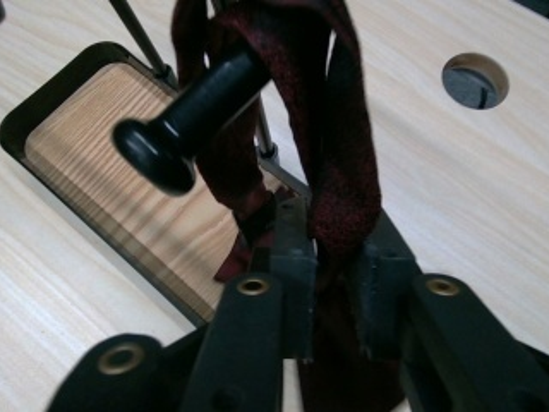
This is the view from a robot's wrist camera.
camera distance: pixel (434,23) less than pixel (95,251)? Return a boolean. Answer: False
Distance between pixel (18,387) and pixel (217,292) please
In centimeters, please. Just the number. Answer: 12.8
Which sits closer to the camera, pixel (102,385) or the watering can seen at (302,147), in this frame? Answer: Not in this picture
